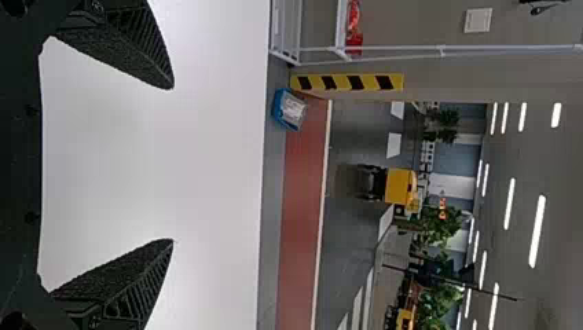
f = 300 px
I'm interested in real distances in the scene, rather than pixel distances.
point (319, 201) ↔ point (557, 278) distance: 12.6 feet.
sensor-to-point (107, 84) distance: 0.9 feet.
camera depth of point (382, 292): 24.5 feet.
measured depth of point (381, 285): 23.7 feet.
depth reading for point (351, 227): 14.3 feet.
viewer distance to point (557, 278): 13.7 feet.
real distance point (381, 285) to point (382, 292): 1.3 feet.
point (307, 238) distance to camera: 9.7 feet.
